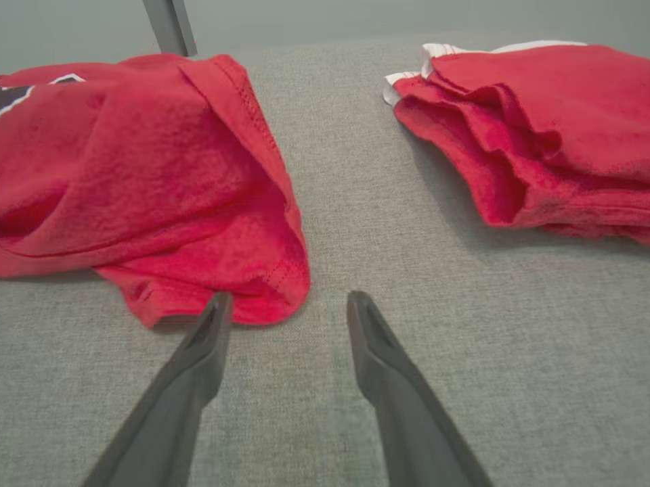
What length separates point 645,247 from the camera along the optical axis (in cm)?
17.0

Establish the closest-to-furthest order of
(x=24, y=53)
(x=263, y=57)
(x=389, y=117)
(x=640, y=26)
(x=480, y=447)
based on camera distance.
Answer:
(x=480, y=447), (x=389, y=117), (x=263, y=57), (x=24, y=53), (x=640, y=26)

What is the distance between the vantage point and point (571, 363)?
13.7 centimetres

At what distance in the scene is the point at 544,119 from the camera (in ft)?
0.496

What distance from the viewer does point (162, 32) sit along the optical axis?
57.5cm

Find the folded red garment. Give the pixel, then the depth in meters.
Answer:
[567,135], 0.142 meters

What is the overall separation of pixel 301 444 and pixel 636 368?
5.29 inches

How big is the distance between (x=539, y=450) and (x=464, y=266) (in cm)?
7.5

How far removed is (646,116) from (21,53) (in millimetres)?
844

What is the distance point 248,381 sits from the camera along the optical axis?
0.123m

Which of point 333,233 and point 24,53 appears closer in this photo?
point 333,233

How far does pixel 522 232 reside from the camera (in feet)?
0.569

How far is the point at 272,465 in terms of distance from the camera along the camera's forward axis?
109mm

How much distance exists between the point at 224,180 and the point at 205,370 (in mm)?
78

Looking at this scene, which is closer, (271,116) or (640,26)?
(271,116)

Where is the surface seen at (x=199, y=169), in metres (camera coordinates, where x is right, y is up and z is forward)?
(-0.048, 0.028, 0.125)

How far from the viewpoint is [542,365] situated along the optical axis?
0.136 m

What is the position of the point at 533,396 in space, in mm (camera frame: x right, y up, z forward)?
(77, -57, 129)
